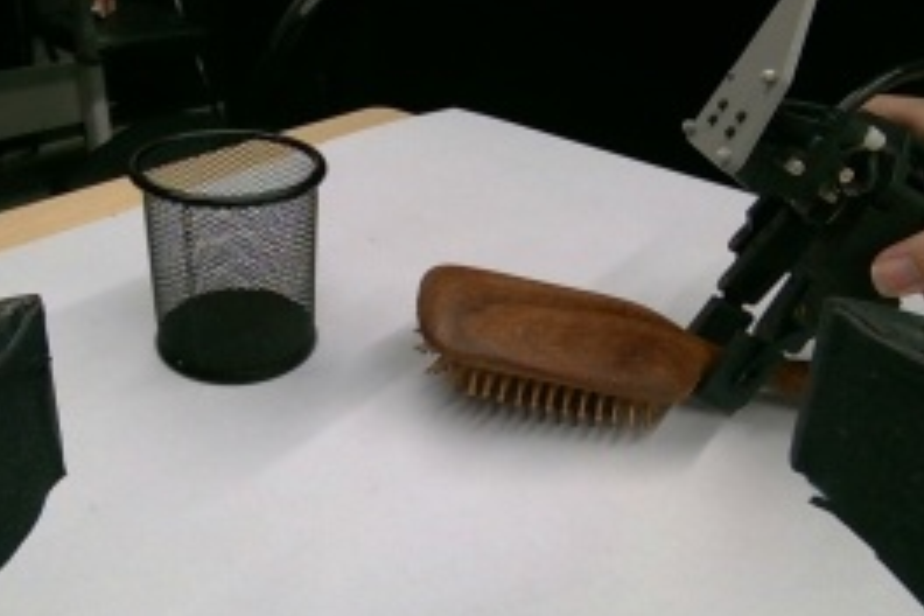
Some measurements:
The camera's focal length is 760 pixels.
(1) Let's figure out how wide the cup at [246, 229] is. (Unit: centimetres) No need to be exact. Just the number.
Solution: 7
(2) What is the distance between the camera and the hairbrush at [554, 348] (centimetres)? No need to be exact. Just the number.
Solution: 34
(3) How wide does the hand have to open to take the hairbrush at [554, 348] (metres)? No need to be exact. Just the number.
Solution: 0.06
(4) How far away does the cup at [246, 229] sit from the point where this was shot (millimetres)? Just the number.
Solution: 329
